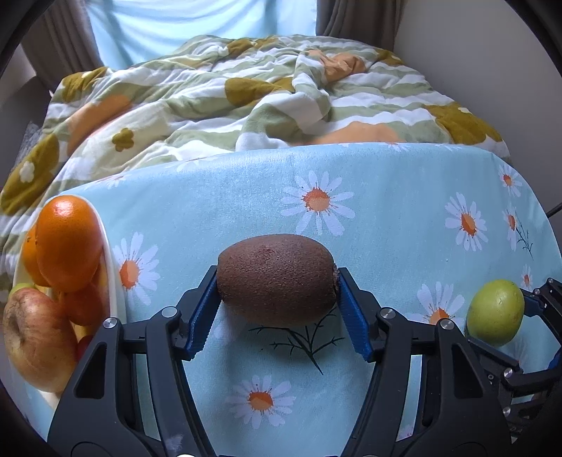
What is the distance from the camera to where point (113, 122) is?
436 millimetres

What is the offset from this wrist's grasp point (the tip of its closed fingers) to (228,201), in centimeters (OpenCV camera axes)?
(-3.7, -4.5, 2.5)

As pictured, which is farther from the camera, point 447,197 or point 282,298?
point 447,197

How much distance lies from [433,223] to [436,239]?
14 mm

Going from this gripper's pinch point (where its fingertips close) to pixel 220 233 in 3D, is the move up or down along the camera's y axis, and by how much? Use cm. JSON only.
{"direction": "up", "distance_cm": 2.3}

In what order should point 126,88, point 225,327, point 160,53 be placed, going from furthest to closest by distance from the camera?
point 160,53 → point 126,88 → point 225,327

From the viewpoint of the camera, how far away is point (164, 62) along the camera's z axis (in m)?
0.540

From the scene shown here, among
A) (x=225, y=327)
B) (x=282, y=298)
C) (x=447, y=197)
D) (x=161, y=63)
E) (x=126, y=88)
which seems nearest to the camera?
(x=282, y=298)

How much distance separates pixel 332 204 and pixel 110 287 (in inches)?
6.14

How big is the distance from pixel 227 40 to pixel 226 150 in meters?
0.768

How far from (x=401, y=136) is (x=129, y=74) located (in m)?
0.792

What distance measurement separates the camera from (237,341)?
111 mm

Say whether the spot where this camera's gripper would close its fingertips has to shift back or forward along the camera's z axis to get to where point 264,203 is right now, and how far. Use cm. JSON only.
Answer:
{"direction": "forward", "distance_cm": 2.4}

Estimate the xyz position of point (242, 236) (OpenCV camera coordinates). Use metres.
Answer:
(-0.025, 0.014, 0.143)

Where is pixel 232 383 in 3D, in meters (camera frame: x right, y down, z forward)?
(-0.029, 0.100, 0.098)

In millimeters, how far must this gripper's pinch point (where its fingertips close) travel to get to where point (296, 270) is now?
38

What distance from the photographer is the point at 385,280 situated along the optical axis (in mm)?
126

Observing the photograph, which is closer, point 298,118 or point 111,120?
point 298,118

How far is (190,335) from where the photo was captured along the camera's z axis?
0.066 meters

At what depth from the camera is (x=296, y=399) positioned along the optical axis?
0.304 ft

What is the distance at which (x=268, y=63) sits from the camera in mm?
622

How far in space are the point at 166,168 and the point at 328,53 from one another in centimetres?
85.8

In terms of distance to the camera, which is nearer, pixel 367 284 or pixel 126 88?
pixel 367 284

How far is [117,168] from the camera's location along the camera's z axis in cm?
42.5

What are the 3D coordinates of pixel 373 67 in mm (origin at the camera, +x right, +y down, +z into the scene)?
(355, -558, 620)

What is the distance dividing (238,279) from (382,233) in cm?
10.4

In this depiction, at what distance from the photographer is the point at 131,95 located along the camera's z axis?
0.498m
